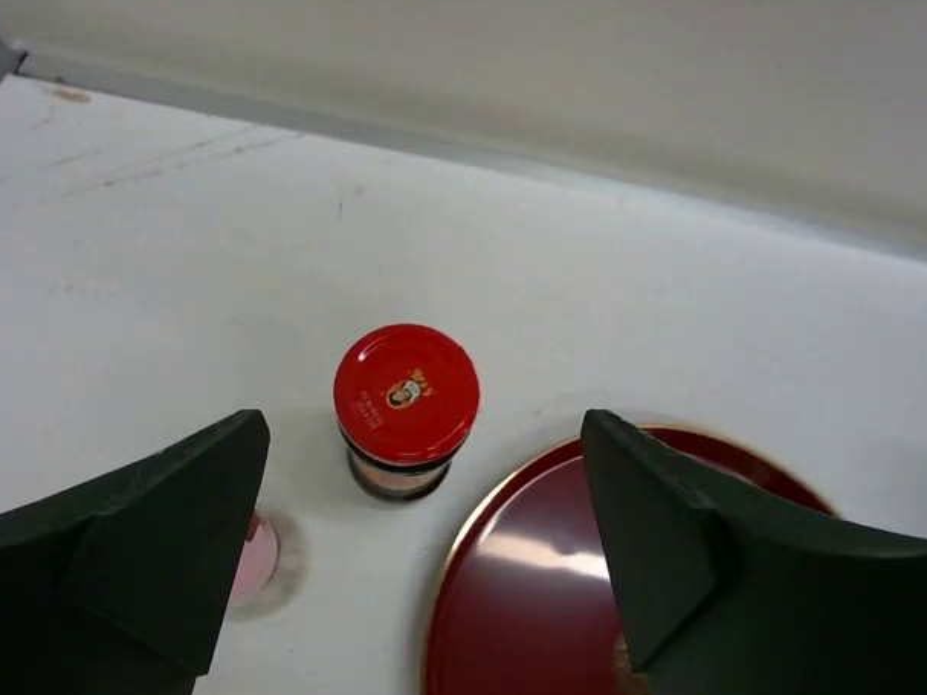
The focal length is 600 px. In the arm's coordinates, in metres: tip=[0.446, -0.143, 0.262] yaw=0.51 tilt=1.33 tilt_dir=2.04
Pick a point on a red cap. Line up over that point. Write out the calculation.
Red cap: at (406, 387)
Where the gripper would land: (378, 553)
Offset right in the picture ≈ 0.005 m
Offset up in the picture ≈ 0.056 m
Picture right, in the arm's axes = (cos(yaw), sin(yaw)) = (cos(0.51), sin(0.51)) = (0.873, 0.488)
Picture up, in the arm's axes = (-sin(yaw), cos(yaw)) = (-0.488, 0.873)
Move = offset right * picture right + offset up * picture up = 0.005 * (0.873, 0.488) + 0.056 * (-0.488, 0.873) = (-0.023, 0.051) m
New position = tip + move = (0.446, -0.143) + (-0.023, 0.051) = (0.423, -0.092) m
Length of the move = sqrt((-0.023)^2 + 0.051^2) = 0.056 m
Lined up to begin with (within 0.02 m)? 0.056 >= 0.02, so no
